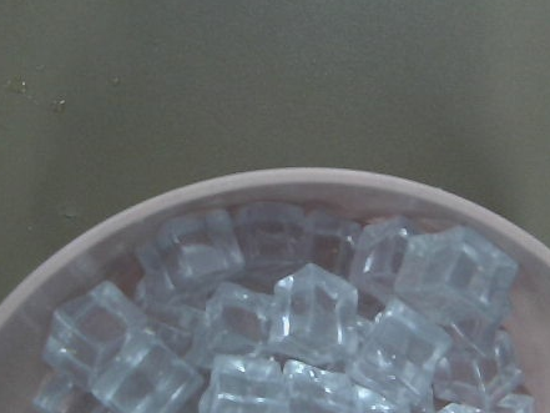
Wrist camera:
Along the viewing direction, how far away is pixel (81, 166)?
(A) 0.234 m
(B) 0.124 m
(A) 0.234 m
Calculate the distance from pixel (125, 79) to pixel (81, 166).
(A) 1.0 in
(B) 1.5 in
(B) 1.5 in
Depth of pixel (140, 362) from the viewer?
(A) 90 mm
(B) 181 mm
(B) 181 mm
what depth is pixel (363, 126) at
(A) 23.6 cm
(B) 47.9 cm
(A) 23.6 cm
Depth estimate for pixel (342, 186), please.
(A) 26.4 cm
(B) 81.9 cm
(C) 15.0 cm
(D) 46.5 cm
(C) 15.0 cm
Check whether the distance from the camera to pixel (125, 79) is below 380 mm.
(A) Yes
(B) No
(A) Yes
